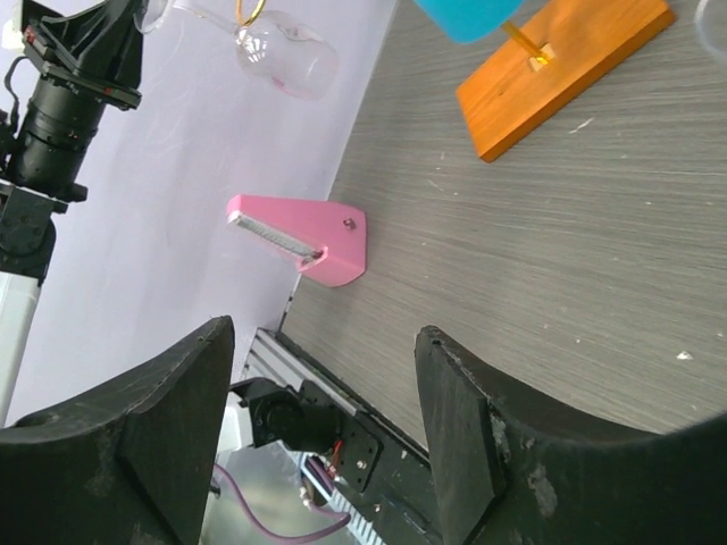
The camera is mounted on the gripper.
1. Where along the depth axis is the surface at (369, 65), counting from the camera? Answer in a sentence.
The surface at (369, 65) lies at roughly 86.6 cm from the camera.
2. Which is farther from the spot the photo was taken from, the surface at (65, 169) or the surface at (236, 153)? Answer in a sentence.
Of the two, the surface at (65, 169) and the surface at (236, 153), the farther is the surface at (236, 153).
3. Straight-line distance, the surface at (236, 153) to the surface at (369, 65)? Answer in a sentence.
A straight line from the surface at (236, 153) to the surface at (369, 65) would be 28.2 cm long.
4. From the viewpoint of this shot, is the surface at (28, 207) under 30 cm away? True or false?
false
5. Distance of the surface at (149, 435) from the lens? Answer in a sentence.
The z-distance from the camera to the surface at (149, 435) is 7.8 cm.
6. How far back from the lens is the surface at (598, 408)? Answer in a sentence.
The surface at (598, 408) lies at roughly 41.8 cm from the camera.
